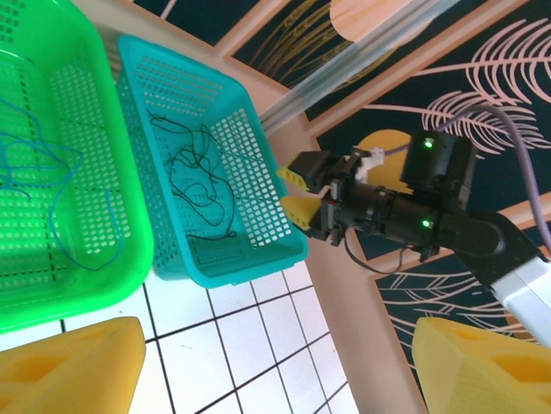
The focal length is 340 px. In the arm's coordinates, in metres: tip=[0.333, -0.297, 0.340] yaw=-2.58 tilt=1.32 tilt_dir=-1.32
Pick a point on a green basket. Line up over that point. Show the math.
Green basket: at (139, 250)
Where the gripper would land: left of the image
Error right in the image ≈ 0.055 m
Error up in the image ≈ 0.155 m
Image right, in the arm's axes = (cos(yaw), sin(yaw)) = (cos(-2.58), sin(-2.58)) = (-0.846, -0.533)
Image up, in the arm's axes = (-sin(yaw), cos(yaw)) = (0.533, -0.846)
Move = error right × image right + error up × image up = 0.055 × (-0.846, -0.533) + 0.155 × (0.533, -0.846) = (0.036, -0.160) m
Target = tip + move = (0.333, -0.297) + (0.036, -0.160) = (0.369, -0.457) m
Distance to move = √(0.036² + (-0.160)²) = 0.164 m
Lined up before the move (within 0.02 m)? 0.164 ≥ 0.02, so no
